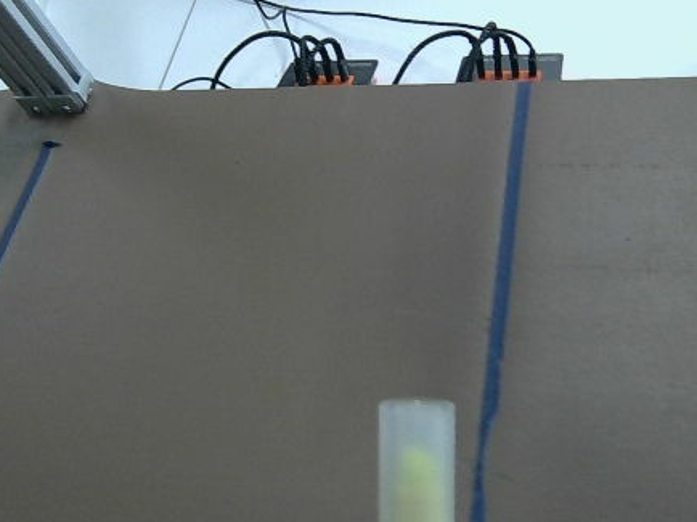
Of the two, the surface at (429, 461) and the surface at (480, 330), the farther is the surface at (480, 330).
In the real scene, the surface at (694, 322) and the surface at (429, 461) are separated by 35.3 centimetres, point to point.
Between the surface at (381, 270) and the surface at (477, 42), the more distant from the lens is the surface at (477, 42).
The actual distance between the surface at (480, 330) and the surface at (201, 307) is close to 19.8 centimetres.
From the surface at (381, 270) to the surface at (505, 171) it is 11.4 centimetres.
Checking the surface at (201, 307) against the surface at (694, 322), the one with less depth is the surface at (694, 322).
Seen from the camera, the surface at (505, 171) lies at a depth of 52.4 centimetres.
